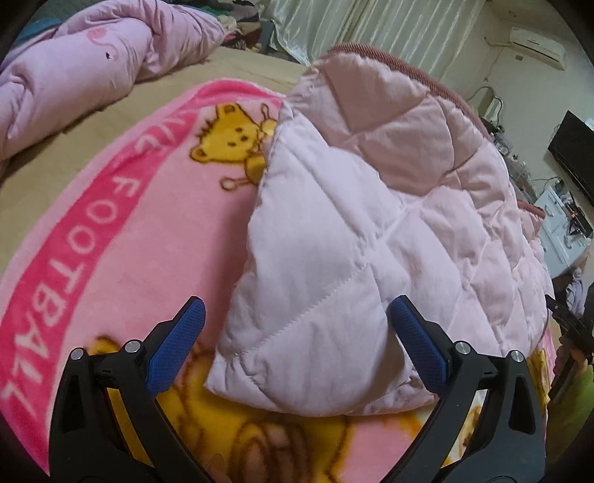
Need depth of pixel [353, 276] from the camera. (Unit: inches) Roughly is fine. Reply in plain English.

Close to 4 in.

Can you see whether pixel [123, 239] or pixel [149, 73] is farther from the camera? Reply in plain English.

That would be pixel [149, 73].

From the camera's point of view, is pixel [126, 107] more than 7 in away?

Yes.

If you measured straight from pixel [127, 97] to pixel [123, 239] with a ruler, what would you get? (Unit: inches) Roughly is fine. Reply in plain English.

Best guess: 18 in.

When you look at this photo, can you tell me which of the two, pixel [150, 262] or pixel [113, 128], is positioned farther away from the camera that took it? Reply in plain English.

Pixel [113, 128] sits farther back.

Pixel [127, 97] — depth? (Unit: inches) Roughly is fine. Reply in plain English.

It's 14 in away.

